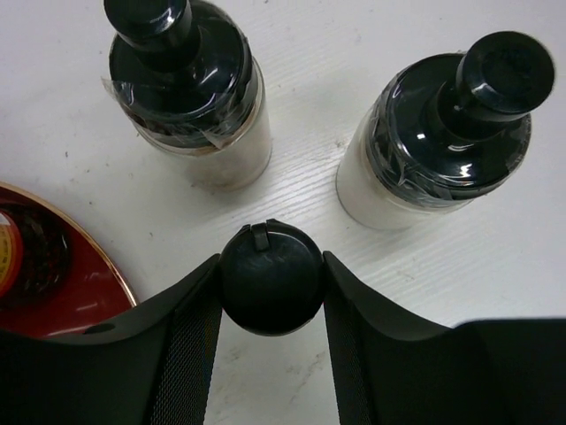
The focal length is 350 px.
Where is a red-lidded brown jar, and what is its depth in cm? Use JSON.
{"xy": [34, 248], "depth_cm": 20.0}
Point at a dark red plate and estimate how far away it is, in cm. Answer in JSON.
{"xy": [93, 294], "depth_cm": 22.9}
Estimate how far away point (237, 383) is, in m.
0.223
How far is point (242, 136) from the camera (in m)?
0.160
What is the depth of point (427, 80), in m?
0.127
